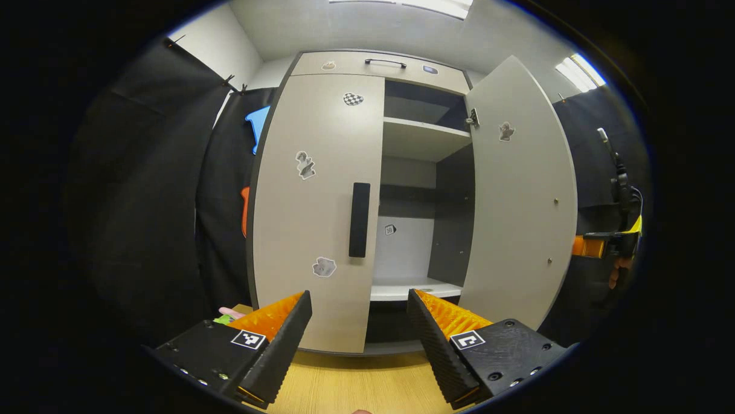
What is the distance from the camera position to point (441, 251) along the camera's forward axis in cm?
59.3

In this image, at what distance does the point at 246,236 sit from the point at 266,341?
1.062ft

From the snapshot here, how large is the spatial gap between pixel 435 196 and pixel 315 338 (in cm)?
63.6

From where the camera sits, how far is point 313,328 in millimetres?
330

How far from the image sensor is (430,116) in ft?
1.87

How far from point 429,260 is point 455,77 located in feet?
2.35

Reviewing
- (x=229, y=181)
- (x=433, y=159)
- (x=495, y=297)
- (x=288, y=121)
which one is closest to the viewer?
(x=495, y=297)

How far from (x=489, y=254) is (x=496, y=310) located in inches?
5.25

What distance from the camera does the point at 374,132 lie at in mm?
358

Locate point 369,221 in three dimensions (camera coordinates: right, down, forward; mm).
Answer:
(3, 29, 341)

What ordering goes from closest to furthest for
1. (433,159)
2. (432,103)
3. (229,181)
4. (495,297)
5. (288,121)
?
(495,297) < (288,121) < (432,103) < (433,159) < (229,181)

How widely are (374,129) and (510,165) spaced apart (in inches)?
10.85

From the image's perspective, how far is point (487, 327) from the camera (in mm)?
66

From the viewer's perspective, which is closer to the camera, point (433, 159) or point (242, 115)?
point (433, 159)

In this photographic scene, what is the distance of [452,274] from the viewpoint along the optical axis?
0.49 m

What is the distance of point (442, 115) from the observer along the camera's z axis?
0.55m

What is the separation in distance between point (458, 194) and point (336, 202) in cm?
35.9

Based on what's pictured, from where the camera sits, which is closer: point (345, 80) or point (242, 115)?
point (345, 80)

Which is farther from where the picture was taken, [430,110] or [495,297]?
[430,110]

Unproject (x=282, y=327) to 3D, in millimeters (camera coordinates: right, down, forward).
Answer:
(-47, 76, 81)

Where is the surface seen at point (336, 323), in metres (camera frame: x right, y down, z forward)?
(-0.066, 0.279, 0.335)

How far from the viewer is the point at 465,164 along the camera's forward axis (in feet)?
1.52

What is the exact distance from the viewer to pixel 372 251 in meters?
0.35
